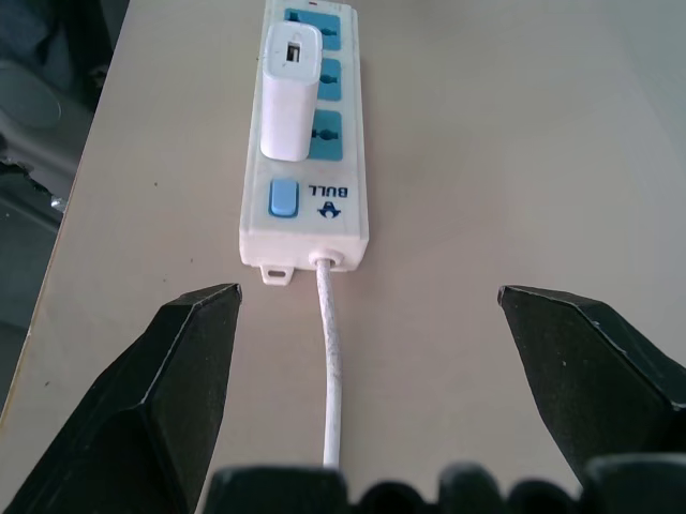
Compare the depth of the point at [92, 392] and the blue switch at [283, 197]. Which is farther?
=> The blue switch at [283, 197]
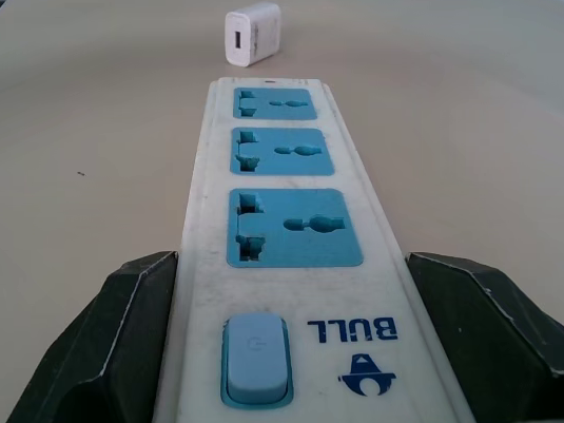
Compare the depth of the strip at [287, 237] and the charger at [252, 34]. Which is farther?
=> The charger
